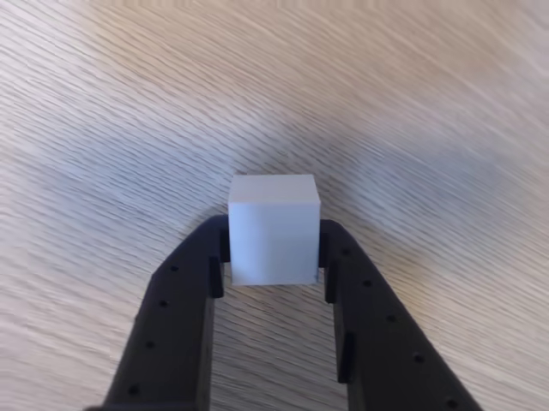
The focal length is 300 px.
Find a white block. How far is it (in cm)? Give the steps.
Pixel: (274, 229)
Edge pixels: (229, 230), (319, 230)
Size in the image = 319 − 229 = 90 px
Real size ≈ 3.2 cm
Depth = focal length × real size / size in the image = 300 × 3.2 / 90 = 10.7 cm
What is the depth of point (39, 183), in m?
0.116
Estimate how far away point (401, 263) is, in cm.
14.4
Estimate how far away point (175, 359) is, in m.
0.069
